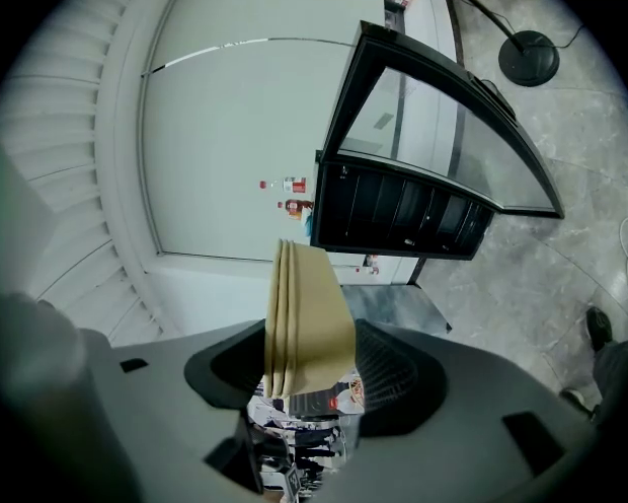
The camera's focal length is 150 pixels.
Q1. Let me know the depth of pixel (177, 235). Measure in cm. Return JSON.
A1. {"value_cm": 112.5}

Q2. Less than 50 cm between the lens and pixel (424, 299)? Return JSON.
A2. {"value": false}

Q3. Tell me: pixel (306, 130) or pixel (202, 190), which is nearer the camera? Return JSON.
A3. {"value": "pixel (306, 130)"}

